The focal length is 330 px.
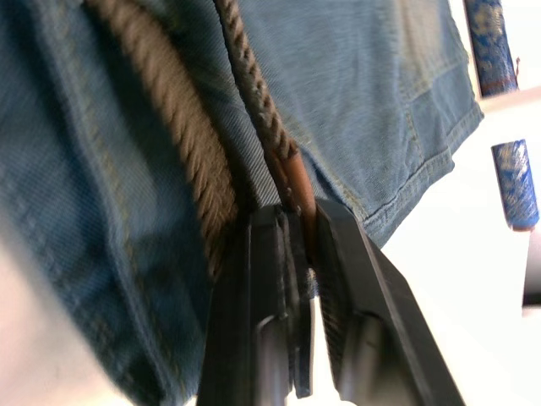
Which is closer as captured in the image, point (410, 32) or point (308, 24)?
point (308, 24)

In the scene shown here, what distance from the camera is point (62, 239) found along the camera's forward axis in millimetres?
77

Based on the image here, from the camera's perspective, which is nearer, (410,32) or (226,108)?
(226,108)

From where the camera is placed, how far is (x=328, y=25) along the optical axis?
201mm

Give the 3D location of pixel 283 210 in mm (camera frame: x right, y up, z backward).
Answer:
(3, -3, -83)

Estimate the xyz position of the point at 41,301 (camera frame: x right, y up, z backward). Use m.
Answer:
(-0.053, -0.024, -0.076)

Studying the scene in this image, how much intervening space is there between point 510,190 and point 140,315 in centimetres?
58.1

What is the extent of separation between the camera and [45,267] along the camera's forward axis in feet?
0.25

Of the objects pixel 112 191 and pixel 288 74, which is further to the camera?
pixel 288 74

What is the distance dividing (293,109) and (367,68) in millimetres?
99

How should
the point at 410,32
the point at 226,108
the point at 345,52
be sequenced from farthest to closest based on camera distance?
the point at 410,32
the point at 345,52
the point at 226,108

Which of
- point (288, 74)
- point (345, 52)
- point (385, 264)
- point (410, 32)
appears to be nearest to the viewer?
point (385, 264)

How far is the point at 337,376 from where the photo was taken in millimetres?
69

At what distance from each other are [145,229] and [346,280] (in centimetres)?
5.0

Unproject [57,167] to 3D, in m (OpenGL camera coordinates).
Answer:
(-0.050, 0.007, -0.077)

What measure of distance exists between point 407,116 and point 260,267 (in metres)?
0.23

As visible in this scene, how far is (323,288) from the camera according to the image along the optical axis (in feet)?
0.24

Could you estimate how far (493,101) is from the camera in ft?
1.42

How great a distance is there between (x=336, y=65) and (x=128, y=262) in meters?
0.17

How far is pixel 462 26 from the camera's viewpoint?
47.6 centimetres

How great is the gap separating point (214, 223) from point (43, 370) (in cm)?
5.2

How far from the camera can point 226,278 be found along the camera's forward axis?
0.07 metres

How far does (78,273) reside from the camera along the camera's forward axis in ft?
0.26
